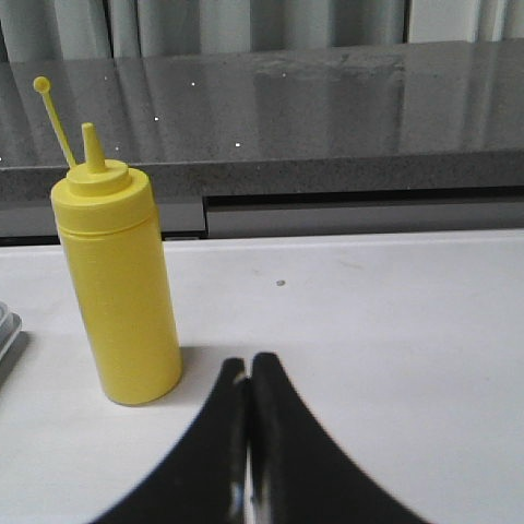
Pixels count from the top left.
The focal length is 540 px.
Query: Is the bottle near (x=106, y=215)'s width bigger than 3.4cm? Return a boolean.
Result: True
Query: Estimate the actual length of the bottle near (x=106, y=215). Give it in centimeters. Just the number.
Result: 19.8
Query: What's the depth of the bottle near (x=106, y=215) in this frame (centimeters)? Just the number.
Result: 31.7
